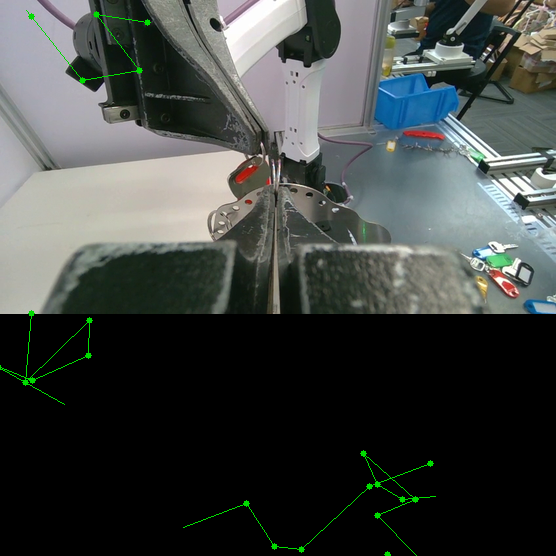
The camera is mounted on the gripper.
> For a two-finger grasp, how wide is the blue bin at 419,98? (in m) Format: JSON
{"estimate_m": 0.241}
